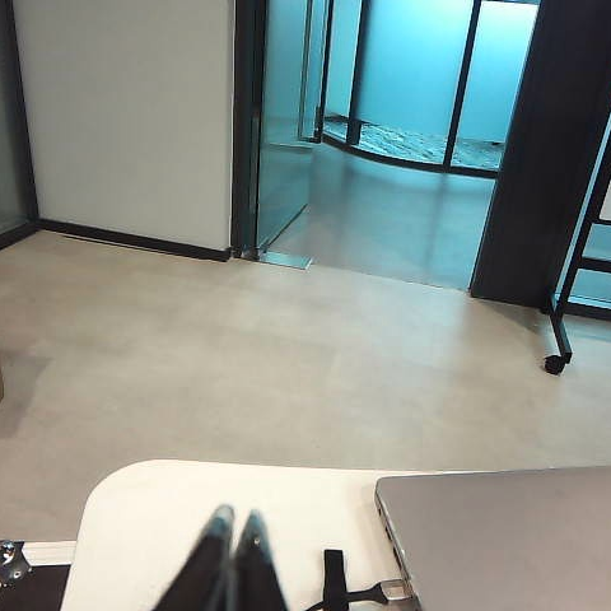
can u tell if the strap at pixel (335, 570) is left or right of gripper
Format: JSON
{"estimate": "right"}
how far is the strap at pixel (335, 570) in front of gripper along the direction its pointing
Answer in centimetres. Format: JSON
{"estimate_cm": 17.7}
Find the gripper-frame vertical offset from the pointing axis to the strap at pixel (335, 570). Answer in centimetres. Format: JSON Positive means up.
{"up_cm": -24.6}
